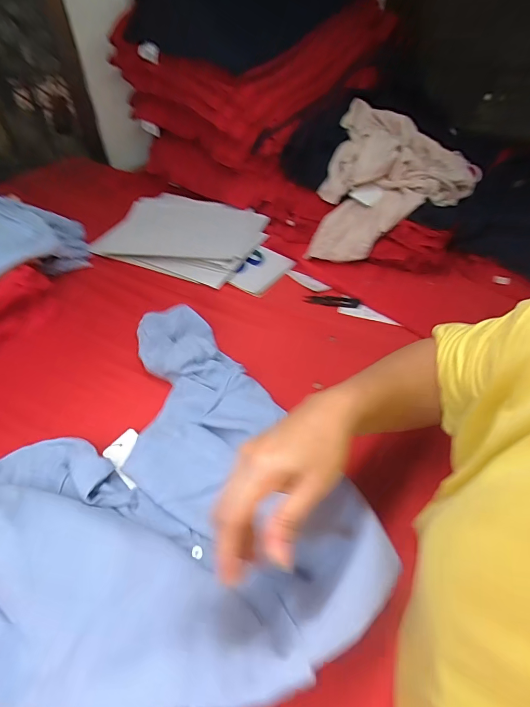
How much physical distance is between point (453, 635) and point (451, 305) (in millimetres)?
547

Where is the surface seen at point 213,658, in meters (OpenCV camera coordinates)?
(-0.036, 0.214, 0.271)

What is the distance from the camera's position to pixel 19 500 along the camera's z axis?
1.322 ft

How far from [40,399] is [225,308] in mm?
311

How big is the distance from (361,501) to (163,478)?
226mm

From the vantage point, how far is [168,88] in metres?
0.759

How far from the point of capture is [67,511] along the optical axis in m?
0.401

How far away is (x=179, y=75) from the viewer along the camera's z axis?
71.2 centimetres

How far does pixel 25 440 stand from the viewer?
0.501 m

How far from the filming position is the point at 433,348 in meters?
0.394

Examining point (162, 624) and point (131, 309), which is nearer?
point (162, 624)

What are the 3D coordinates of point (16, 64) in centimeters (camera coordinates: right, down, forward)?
(-67.2, -78.1, 104.6)

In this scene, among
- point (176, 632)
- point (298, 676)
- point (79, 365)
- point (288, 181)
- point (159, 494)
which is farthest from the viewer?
point (288, 181)

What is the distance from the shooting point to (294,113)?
0.807 meters

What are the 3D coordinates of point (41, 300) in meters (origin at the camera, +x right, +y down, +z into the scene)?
(-0.355, -0.084, 0.612)

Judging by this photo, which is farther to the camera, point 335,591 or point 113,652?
point 335,591

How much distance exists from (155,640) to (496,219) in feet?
2.762

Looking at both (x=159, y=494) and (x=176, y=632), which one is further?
(x=159, y=494)

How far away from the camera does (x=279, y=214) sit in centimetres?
82.1

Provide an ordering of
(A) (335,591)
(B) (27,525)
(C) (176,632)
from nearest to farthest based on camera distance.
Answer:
(C) (176,632) < (A) (335,591) < (B) (27,525)

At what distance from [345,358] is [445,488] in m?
0.298

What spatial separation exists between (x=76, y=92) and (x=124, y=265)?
69.8 centimetres

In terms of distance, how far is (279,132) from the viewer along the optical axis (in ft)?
2.521
